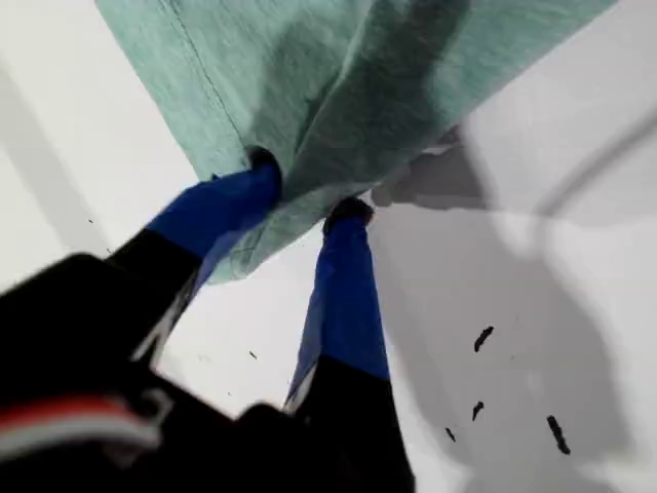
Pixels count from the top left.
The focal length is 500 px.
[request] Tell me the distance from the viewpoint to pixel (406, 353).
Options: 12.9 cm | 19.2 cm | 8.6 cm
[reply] 19.2 cm
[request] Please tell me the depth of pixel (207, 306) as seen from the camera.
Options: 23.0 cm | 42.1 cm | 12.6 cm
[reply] 23.0 cm
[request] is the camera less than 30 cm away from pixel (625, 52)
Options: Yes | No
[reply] Yes
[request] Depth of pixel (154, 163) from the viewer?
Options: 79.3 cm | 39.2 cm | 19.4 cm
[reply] 19.4 cm
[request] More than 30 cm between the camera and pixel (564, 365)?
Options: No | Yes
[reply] No
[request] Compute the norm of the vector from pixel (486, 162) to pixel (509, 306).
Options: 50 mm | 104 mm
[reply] 50 mm
